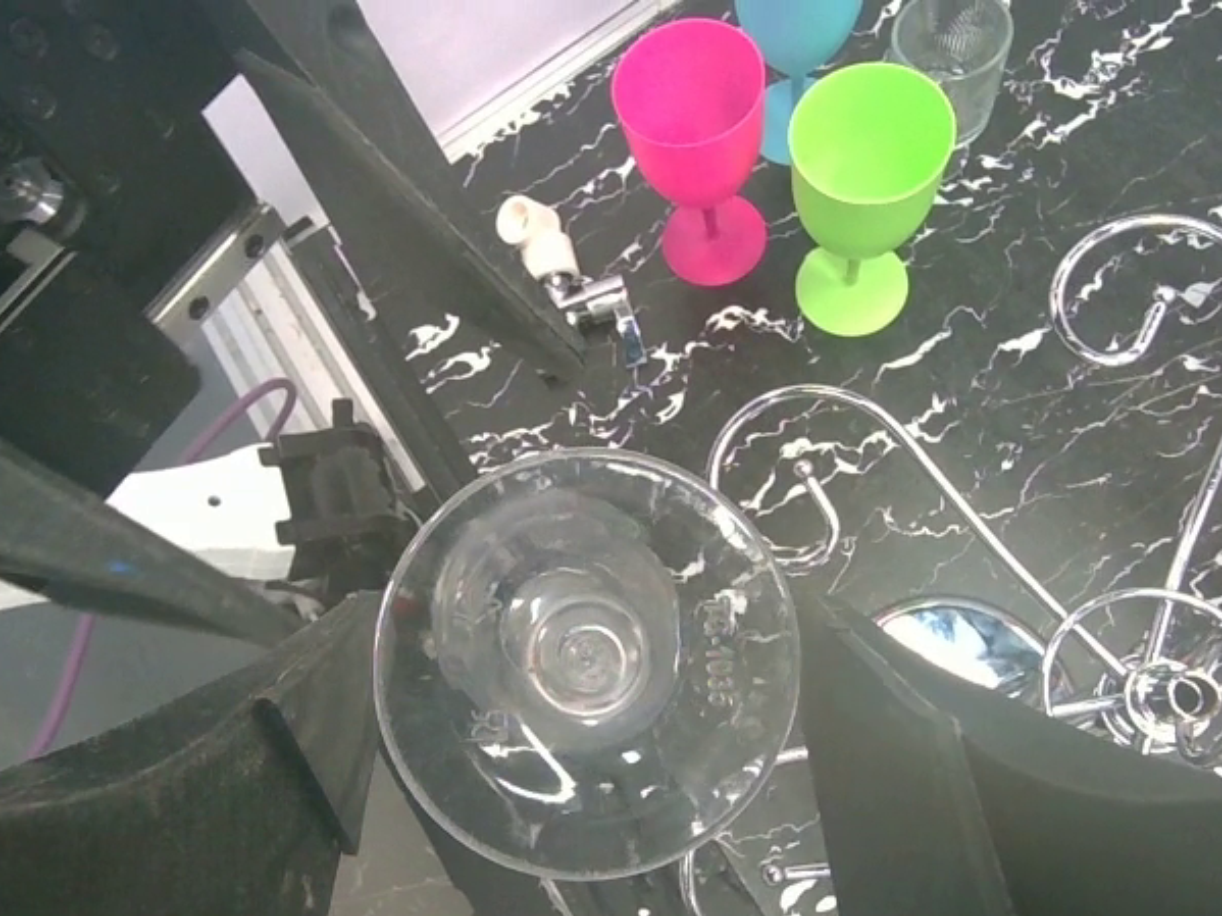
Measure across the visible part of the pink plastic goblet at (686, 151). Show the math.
Physical size ≈ 7.1 cm
Edge pixels: (632, 152), (758, 151)
Apparent size = √((758 − 632)² + (152 − 151)²) = 126 px
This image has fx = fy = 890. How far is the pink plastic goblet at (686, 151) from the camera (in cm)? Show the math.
Distance = focal length × physical size ÷ apparent size = 890 × 7.1 ÷ 126 = 50.2 cm
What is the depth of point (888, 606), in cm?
54.1
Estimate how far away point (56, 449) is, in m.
0.179
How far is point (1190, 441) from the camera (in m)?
0.537
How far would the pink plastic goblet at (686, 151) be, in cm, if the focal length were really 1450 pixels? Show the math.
Distance = focal length × physical size ÷ apparent size = 1450 × 7.1 ÷ 126 = 81.7 cm
